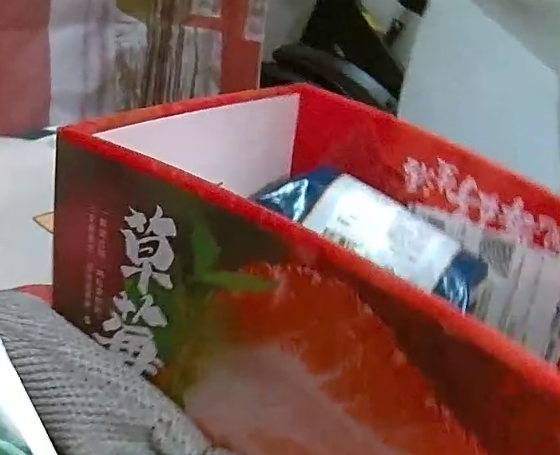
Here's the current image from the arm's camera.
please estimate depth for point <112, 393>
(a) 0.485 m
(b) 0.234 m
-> (b) 0.234 m
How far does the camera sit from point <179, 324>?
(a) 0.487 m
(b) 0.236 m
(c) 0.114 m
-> (b) 0.236 m
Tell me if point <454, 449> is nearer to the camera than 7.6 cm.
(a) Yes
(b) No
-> (b) No
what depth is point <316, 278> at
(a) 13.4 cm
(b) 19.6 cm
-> (b) 19.6 cm
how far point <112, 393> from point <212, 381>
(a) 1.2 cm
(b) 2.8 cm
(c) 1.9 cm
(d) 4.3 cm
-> (d) 4.3 cm
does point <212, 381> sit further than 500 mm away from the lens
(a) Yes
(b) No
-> (b) No
